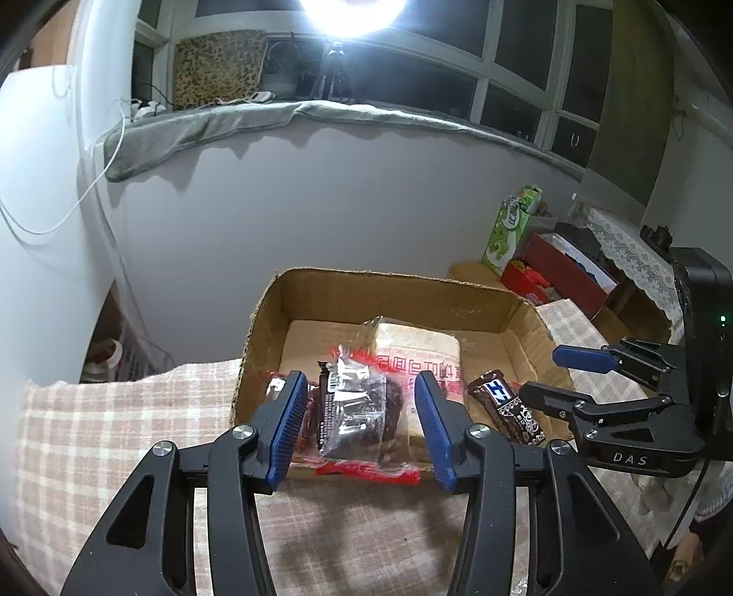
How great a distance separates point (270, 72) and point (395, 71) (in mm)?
601

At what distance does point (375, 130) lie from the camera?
51.6cm

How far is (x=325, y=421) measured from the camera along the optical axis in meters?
0.141

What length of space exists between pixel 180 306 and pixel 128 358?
21.0 centimetres

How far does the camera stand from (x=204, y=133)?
0.391 meters

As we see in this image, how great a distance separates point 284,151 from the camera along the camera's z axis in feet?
1.581

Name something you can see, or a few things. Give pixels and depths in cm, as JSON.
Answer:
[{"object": "blue-white chocolate bar", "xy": [497, 394], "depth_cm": 21.4}, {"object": "shallow cardboard box", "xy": [390, 294], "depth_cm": 26.8}, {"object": "red box", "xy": [564, 271], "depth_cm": 67.3}, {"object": "green carton", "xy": [511, 229], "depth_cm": 77.6}]

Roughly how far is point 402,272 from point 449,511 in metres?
0.702

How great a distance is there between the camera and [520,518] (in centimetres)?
15.3

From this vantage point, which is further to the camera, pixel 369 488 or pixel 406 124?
pixel 406 124

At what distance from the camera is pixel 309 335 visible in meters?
0.270

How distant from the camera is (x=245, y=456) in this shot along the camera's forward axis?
0.068m

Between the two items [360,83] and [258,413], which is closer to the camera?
[258,413]

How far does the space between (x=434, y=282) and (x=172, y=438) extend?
27.4 cm

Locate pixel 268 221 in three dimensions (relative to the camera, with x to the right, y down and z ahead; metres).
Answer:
(-0.201, -0.180, 0.568)

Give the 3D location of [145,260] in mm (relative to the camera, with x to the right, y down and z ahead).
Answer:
(-487, -101, 497)

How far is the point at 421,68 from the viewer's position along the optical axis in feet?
3.326

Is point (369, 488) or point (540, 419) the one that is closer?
point (369, 488)
